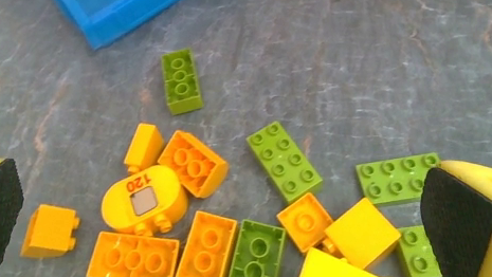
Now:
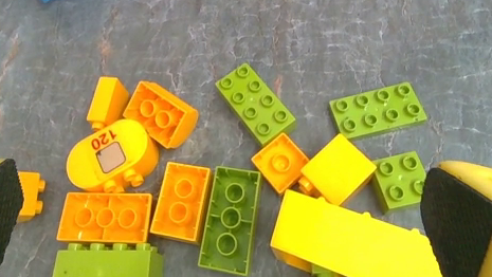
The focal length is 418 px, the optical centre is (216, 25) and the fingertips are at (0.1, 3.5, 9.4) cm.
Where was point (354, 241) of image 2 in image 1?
out of view
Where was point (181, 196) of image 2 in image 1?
[207, 245]
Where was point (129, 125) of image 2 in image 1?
[163, 171]
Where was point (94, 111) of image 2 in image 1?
[131, 155]
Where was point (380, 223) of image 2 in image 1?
out of view
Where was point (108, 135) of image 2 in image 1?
[143, 179]
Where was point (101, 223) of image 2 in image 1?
[128, 265]
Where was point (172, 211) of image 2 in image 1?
[198, 260]
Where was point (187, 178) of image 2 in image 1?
[214, 228]
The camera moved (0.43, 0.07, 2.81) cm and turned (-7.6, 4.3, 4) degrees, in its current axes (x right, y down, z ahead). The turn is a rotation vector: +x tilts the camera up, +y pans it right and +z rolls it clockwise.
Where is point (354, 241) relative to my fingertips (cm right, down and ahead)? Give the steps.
Same point in image 1: out of view, so can't triangulate
Depth: about 21.7 cm
Right of the camera: about 7.3 cm
Down from the camera: about 11.4 cm
Offset = (right, down, depth) - fingertips = (7.3, 11.4, 21.7) - (0.1, 3.5, 9.4) = (7.2, 7.9, 12.3) cm
Is that point where the fingertips would close? no
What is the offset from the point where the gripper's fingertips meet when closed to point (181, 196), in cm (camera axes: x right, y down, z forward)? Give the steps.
Same point in image 1: (207, 245)
Lens distortion: small, but the parallax is too slight for a reliable depth
Depth: about 29.0 cm
Right of the camera = (x - centre x) * depth / focal length = (181 - 216) * 29.0 / 418 = -2.4 cm
Down from the camera = (y - centre y) * depth / focal length = (196 - 25) * 29.0 / 418 = 11.9 cm
Offset = (right, down, depth) - fingertips = (-2.4, 11.9, 29.0) - (0.1, 3.5, 9.4) = (-2.5, 8.4, 19.6) cm
Is that point where the fingertips would close? no
